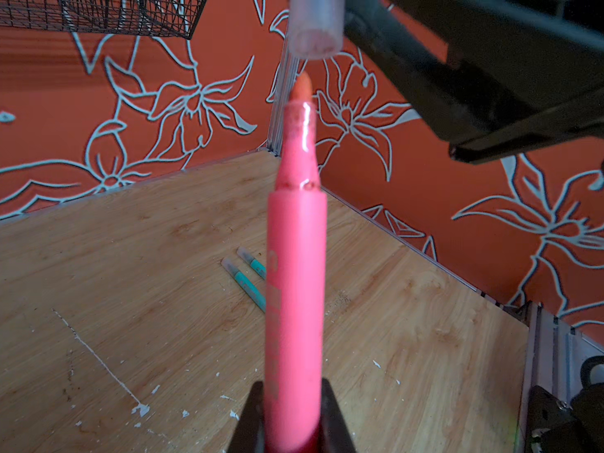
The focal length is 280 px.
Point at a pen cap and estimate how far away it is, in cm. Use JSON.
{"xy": [315, 31], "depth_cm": 7.8}
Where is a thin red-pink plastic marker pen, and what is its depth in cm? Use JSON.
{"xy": [299, 201], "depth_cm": 6.3}
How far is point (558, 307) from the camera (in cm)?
55.2
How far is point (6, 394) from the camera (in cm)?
28.0
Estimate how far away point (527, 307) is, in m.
0.574
